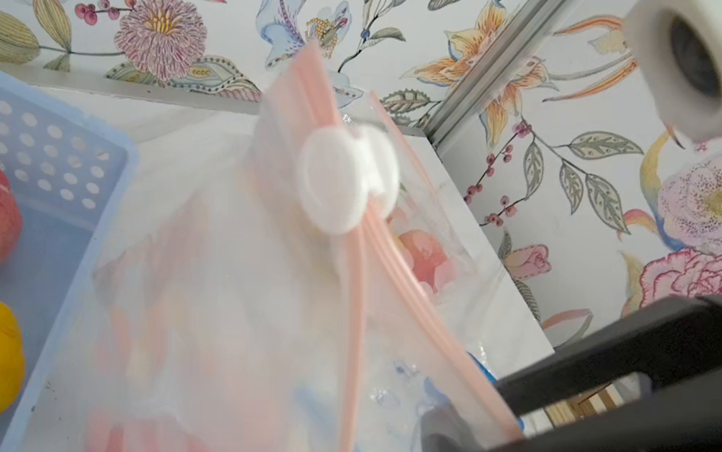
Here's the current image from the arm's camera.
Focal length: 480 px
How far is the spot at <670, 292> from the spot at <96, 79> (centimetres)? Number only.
69.1

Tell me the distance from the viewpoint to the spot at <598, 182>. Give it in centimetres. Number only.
68.1

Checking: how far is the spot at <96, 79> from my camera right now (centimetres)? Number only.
47.9

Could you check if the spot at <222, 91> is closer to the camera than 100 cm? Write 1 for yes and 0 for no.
1

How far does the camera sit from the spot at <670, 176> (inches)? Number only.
24.5

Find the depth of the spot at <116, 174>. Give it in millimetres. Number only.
321

